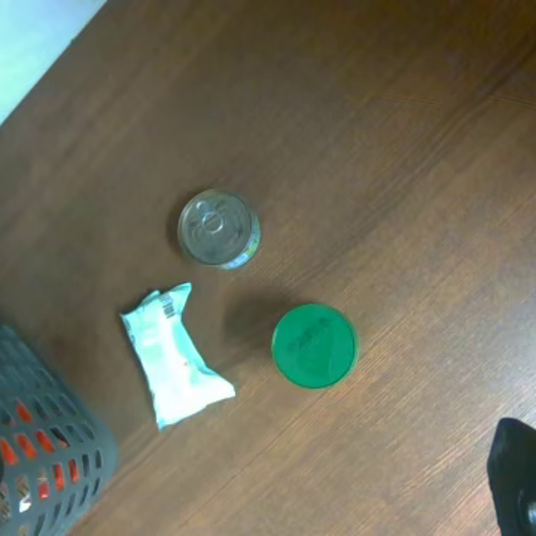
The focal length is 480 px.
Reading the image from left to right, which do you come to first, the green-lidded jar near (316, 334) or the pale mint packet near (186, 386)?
the pale mint packet
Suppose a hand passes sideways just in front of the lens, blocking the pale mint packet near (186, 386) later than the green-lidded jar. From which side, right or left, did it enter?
right
